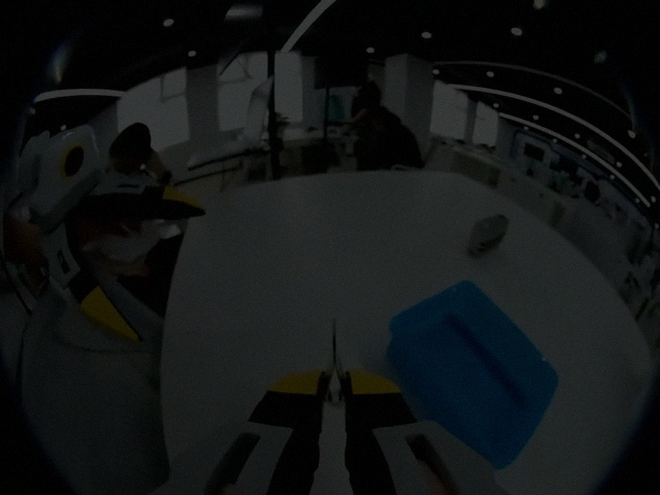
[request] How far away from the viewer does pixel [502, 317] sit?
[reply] 0.176 meters
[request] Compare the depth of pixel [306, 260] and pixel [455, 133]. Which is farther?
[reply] pixel [455, 133]
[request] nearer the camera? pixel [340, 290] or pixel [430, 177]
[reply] pixel [340, 290]
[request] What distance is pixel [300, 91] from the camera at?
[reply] 2.923 meters
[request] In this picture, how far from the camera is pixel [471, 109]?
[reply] 3.518 meters
